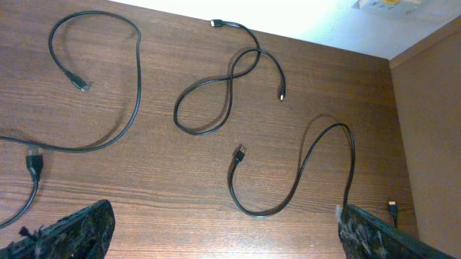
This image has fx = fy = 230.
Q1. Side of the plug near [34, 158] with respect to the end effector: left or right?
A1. Left.

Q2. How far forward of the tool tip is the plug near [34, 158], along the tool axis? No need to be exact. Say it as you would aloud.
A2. Two hundred fifty-one millimetres.

